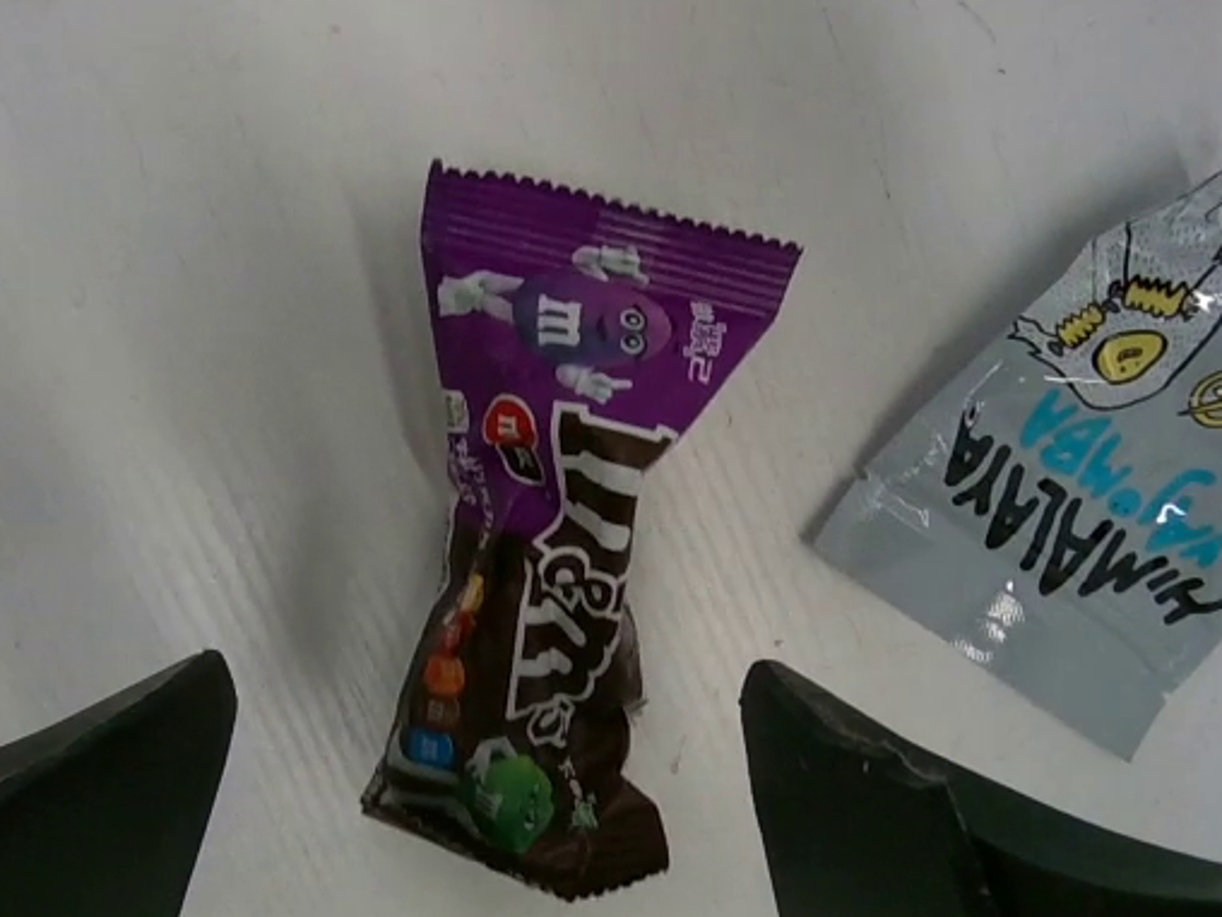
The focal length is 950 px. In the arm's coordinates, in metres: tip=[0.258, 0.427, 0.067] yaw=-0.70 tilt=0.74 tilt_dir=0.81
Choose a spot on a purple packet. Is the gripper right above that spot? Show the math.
Purple packet: at (590, 316)
Spot straight below the gripper: (484, 652)
Offset right in the image ~ 0.017 m
Offset up in the image ~ 0.057 m
Image right, in the arm's axes = (cos(yaw), sin(yaw)) = (cos(-0.70), sin(-0.70)) = (0.765, -0.644)
Image up, in the arm's axes = (-sin(yaw), cos(yaw)) = (0.644, 0.765)
Move = offset right * image right + offset up * image up = 0.017 * (0.765, -0.644) + 0.057 * (0.644, 0.765) = (0.050, 0.033) m
Target = tip + move = (0.258, 0.427) + (0.050, 0.033) = (0.308, 0.460) m
Length of the move = sqrt(0.050**2 + 0.033**2) = 0.060 m
Lined up (within 0.02 m)? 0.060 >= 0.02, so no
